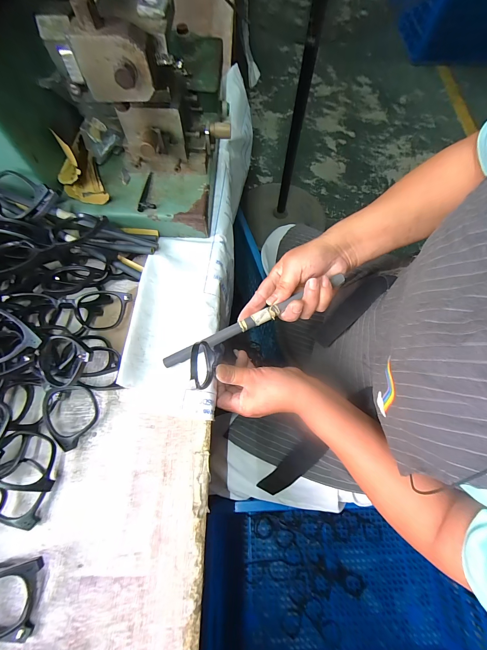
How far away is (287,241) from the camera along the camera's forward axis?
0.590 metres

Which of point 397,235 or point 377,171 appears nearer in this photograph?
point 397,235

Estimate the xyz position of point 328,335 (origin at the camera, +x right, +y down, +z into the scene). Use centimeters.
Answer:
(12.9, 1.5, 40.4)

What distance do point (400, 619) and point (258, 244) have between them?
4.595 ft

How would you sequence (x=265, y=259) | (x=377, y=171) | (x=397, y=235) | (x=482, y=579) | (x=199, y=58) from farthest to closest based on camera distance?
(x=377, y=171) > (x=265, y=259) > (x=199, y=58) > (x=397, y=235) > (x=482, y=579)

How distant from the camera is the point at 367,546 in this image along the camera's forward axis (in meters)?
0.836

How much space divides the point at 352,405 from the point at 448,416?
14.0cm

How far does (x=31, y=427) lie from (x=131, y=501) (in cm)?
12.8

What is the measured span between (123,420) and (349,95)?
2.406 meters

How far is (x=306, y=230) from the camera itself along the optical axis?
1.964ft

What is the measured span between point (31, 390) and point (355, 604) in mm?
1055

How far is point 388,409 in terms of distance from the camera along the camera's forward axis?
0.234 metres

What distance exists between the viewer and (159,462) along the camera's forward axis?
0.898ft

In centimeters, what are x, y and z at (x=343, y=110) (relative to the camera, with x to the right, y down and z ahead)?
(64.5, -138.6, 172.6)

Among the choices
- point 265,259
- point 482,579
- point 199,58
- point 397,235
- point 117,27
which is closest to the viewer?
point 482,579

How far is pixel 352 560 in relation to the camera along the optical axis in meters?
0.817

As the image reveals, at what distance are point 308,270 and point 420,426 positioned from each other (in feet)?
0.584

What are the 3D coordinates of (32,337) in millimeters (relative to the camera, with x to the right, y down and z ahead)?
(-201, 12, 253)

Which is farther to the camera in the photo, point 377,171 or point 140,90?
point 377,171

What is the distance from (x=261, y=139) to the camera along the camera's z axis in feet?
5.245

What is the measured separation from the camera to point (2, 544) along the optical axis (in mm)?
246

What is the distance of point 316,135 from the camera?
164.1 cm

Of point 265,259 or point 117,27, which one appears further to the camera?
point 265,259
